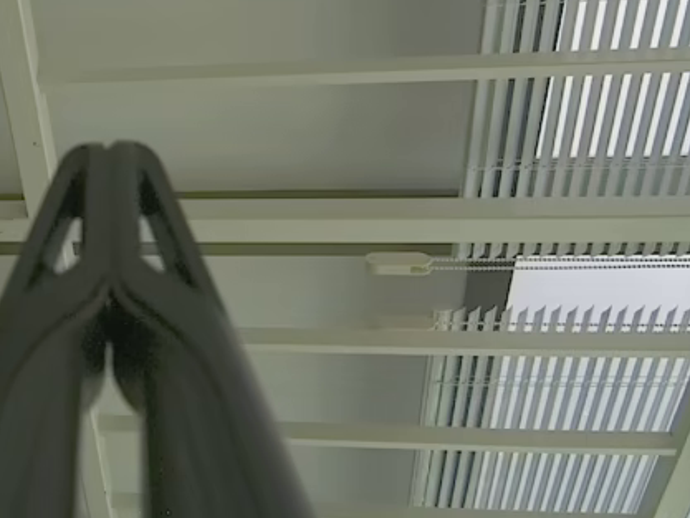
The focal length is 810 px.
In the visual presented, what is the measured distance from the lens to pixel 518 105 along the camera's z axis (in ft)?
3.39

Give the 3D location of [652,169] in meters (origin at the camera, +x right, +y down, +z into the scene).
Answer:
(0.360, -0.116, 1.135)

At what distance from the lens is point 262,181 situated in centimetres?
117.0

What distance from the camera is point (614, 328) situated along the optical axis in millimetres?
1253

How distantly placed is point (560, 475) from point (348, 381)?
0.34 metres

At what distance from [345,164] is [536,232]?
0.27 meters

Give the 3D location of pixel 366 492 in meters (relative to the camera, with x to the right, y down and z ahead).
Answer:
(0.024, 0.360, 1.410)

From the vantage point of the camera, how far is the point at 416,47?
109.7 centimetres

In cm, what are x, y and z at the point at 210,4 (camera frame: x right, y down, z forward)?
(-16.0, -32.7, 102.4)

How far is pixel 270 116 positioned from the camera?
1.10 m

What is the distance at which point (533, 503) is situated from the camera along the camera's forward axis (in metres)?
1.44

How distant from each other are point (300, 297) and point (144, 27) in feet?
1.53

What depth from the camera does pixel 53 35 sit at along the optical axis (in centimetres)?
101.4

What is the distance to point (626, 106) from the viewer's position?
3.554ft

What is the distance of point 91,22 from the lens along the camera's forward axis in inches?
39.96
